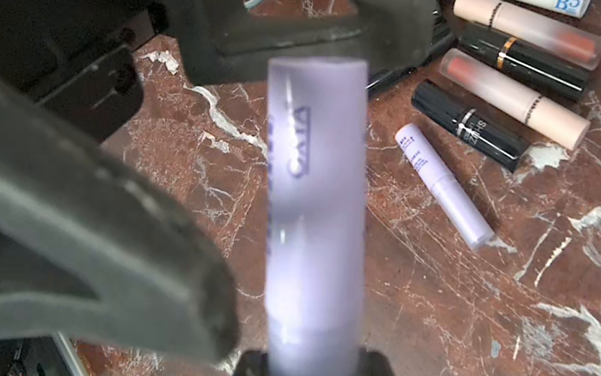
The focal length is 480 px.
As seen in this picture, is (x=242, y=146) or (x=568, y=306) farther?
(x=242, y=146)

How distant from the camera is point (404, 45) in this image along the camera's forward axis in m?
0.090

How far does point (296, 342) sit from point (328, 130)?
0.108ft

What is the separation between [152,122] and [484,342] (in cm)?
32.3

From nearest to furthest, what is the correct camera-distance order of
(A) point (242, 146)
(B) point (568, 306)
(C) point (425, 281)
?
(B) point (568, 306) < (C) point (425, 281) < (A) point (242, 146)

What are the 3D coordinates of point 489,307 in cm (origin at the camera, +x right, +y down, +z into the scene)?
(11.0, 6.2, 29.7)

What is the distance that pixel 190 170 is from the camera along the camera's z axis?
1.394 feet

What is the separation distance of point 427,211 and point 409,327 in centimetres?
6.7

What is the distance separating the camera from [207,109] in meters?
0.426

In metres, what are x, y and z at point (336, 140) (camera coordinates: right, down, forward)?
(0.006, -0.007, 0.077)

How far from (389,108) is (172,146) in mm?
203

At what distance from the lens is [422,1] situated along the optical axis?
8.5 cm

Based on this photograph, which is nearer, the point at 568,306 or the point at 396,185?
the point at 568,306

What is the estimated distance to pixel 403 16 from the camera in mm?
87

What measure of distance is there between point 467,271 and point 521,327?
0.126 feet

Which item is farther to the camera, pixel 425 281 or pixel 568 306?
pixel 425 281

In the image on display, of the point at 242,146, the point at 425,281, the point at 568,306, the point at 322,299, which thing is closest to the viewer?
the point at 322,299

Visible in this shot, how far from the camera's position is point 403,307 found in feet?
1.057

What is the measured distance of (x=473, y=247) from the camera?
299 millimetres

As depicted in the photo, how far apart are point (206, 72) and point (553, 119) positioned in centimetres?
22.4

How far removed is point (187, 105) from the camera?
439 mm

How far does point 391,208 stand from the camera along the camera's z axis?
334 mm

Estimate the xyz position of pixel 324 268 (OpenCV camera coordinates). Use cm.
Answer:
(0.4, 1.1, 8.1)
